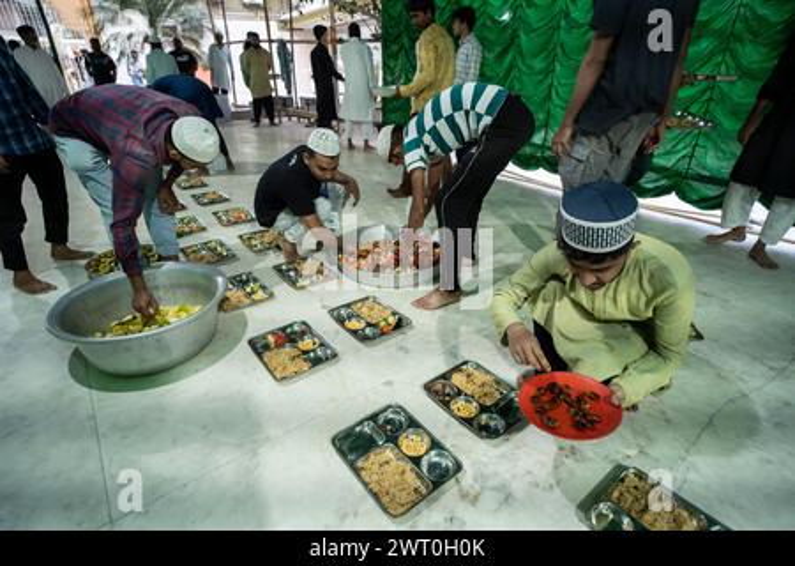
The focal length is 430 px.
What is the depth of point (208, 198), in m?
3.904
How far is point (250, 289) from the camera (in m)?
2.571
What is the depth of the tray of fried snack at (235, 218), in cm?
351.4
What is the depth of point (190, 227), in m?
3.330
